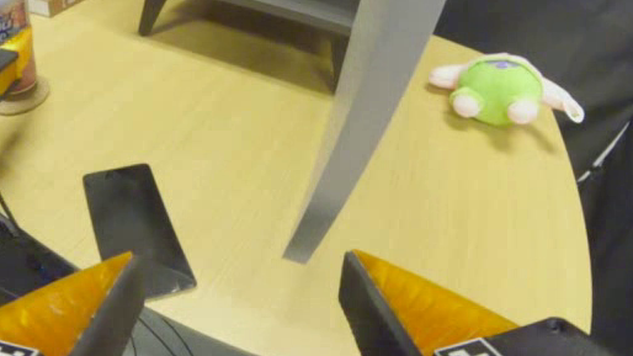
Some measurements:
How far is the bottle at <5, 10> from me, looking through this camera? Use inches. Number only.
10.9
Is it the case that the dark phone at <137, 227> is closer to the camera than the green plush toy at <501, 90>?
Yep.
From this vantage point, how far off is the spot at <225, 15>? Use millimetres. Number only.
635
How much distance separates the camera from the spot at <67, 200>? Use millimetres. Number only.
327
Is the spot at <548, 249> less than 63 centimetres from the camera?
Yep.
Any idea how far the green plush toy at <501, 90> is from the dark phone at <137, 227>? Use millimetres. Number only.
496
